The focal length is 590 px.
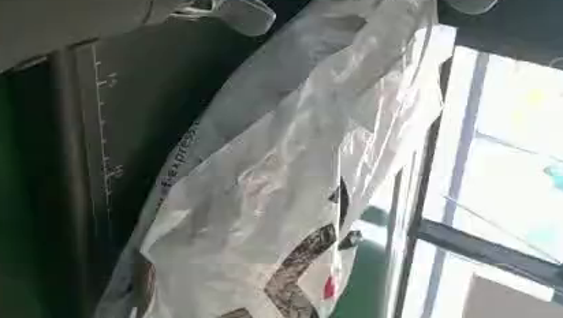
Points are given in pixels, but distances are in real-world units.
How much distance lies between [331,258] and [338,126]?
0.253ft

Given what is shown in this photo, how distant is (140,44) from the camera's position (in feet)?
0.96

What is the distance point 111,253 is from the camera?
32.2 cm

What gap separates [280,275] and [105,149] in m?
0.11

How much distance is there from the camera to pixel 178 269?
0.31m

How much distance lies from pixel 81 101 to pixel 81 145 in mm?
22

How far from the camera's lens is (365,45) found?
0.35m

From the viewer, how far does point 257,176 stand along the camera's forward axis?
1.021 feet

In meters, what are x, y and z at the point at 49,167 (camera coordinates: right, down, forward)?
(-0.108, 0.003, 0.290)

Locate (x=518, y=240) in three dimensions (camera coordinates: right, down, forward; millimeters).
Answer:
(1407, 488, 3352)

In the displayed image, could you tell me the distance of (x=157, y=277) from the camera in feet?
1.02

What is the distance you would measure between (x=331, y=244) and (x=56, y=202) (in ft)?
0.48

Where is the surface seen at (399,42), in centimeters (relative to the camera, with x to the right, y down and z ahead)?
(7.8, -7.7, 37.8)

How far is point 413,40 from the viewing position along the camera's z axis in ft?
1.28

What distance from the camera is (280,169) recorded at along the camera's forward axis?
31.7 centimetres

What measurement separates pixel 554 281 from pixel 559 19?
3.25 metres

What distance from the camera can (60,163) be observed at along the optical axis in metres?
0.28
